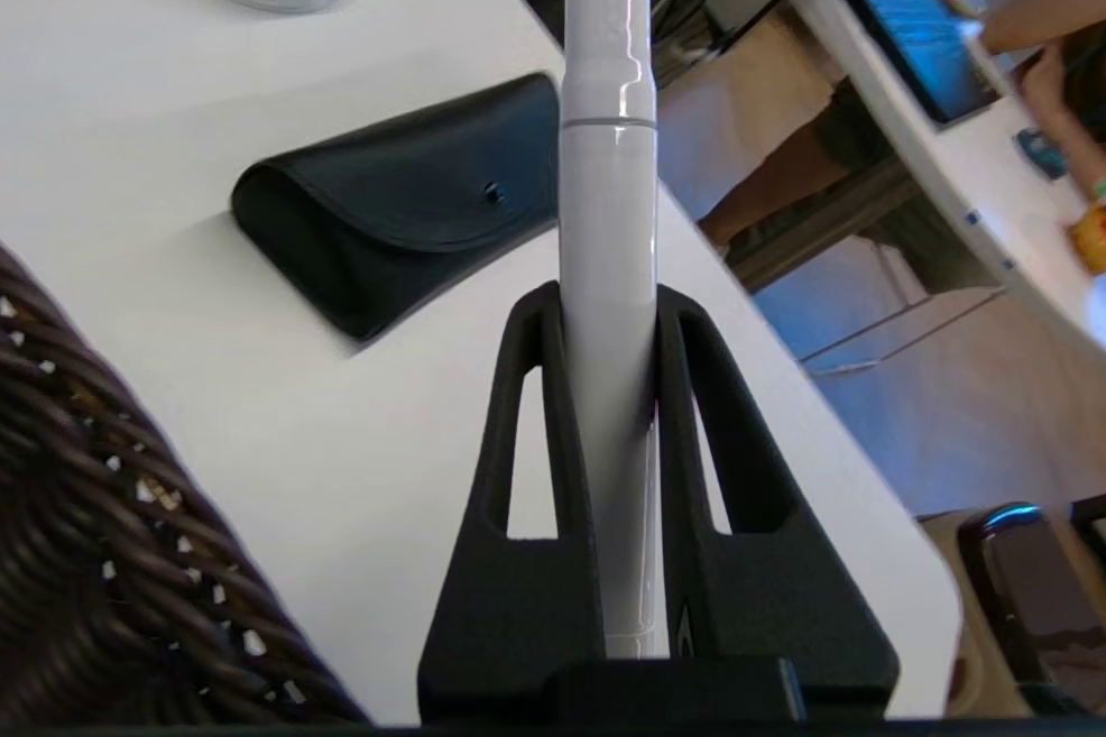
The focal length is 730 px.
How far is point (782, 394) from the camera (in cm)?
43.0
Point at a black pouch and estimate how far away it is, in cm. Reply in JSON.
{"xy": [380, 211], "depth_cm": 27.3}
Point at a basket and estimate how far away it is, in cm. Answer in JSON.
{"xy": [51, 587], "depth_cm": 13.3}
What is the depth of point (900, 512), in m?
0.446
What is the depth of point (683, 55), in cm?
146.9
